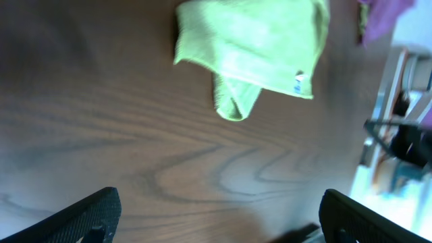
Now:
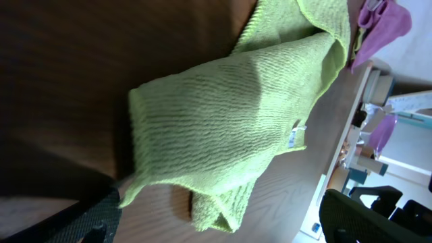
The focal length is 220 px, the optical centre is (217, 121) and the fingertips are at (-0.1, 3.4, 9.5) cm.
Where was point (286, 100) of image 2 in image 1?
[270, 32]
